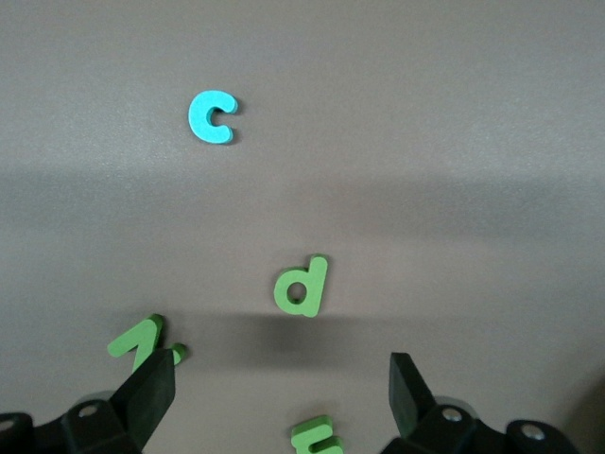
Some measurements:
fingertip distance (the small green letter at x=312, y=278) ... 47 mm
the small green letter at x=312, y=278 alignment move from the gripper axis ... right by 14 mm, up by 36 mm
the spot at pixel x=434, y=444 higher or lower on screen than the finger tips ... lower
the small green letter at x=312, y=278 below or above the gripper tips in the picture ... above
